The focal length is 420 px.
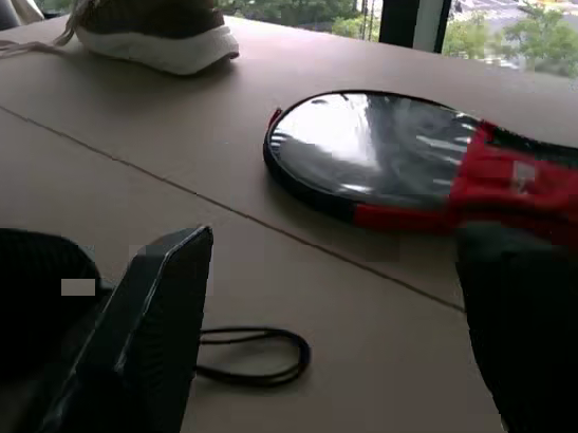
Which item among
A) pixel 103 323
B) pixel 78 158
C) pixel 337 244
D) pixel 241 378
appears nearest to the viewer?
pixel 103 323

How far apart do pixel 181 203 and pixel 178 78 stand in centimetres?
25.8

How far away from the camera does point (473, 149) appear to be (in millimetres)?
304

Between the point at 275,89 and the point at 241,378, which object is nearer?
the point at 241,378

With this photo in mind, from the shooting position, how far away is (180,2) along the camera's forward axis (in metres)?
0.434

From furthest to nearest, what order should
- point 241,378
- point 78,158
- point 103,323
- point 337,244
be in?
1. point 78,158
2. point 337,244
3. point 241,378
4. point 103,323

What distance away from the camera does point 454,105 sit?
414 millimetres

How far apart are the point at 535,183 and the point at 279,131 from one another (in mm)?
186

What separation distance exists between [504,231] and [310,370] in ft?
0.402

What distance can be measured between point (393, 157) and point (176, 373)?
0.261m

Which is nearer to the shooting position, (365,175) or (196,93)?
(365,175)

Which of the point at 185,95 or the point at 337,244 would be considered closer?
the point at 337,244

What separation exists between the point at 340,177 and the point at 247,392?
156 mm

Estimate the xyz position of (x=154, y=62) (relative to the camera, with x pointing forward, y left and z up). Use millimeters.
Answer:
(463, 149, 171)

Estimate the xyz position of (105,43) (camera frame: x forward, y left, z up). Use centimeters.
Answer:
(48.5, 21.5, 20.2)

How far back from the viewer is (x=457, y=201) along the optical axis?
25.1 centimetres

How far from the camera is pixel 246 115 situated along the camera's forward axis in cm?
41.1

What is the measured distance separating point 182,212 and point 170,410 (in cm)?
22.5

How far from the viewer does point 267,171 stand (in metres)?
0.326

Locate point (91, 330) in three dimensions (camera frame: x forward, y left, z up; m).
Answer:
(0.061, 0.029, -0.017)

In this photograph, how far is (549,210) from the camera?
0.235 metres

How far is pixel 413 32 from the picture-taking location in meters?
0.768

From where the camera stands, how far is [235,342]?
195mm
